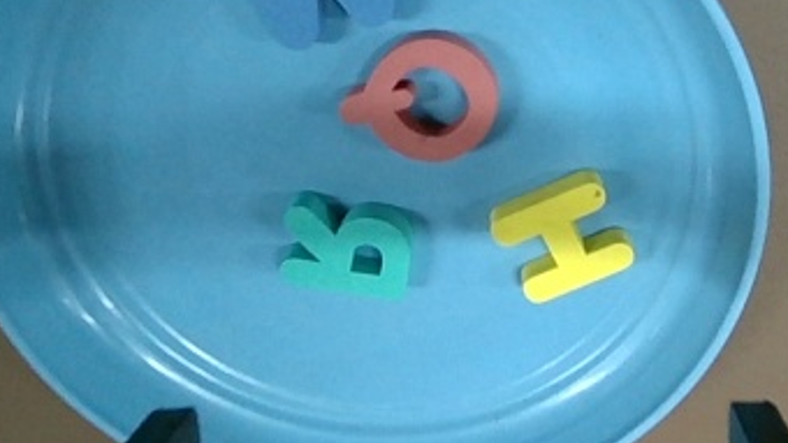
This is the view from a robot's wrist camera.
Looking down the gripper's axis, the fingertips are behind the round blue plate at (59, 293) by 7.2 cm.
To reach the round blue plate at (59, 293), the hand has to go left.
